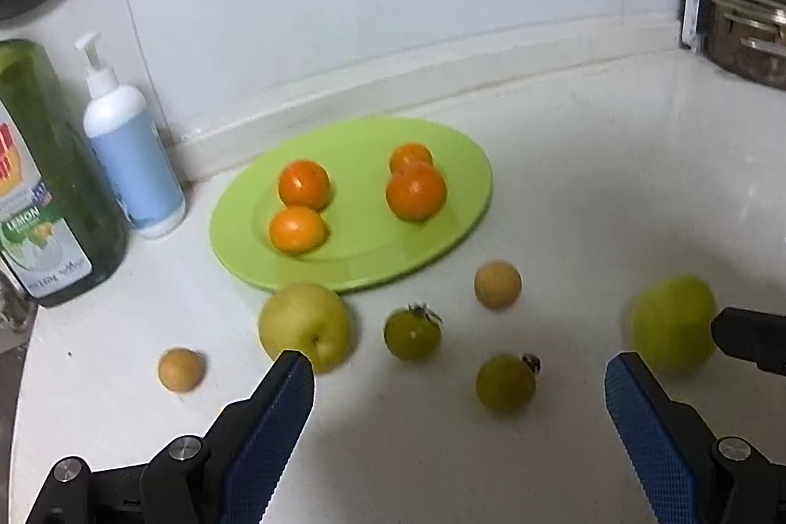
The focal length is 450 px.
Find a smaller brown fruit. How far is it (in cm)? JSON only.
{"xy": [495, 284], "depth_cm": 24.9}
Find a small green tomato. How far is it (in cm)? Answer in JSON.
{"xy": [412, 330], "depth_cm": 22.5}
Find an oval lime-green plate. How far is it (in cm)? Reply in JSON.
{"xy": [372, 247], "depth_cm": 30.3}
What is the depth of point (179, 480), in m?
0.061
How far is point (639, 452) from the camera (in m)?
0.088
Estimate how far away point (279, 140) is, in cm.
43.3
